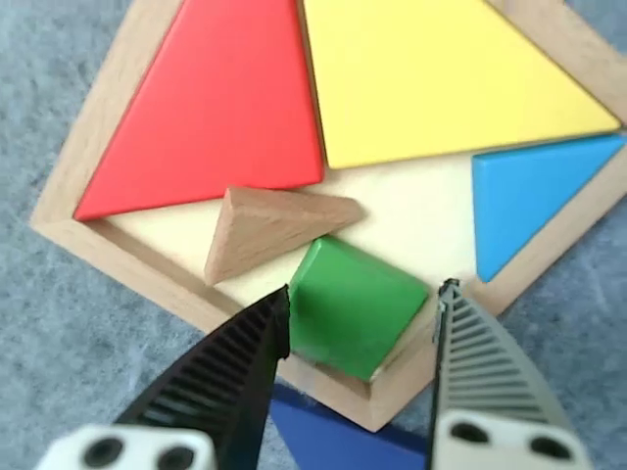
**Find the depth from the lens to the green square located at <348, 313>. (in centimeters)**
12.8 centimetres

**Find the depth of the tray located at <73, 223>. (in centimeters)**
12.1 centimetres

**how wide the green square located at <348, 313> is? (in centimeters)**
3.6 centimetres

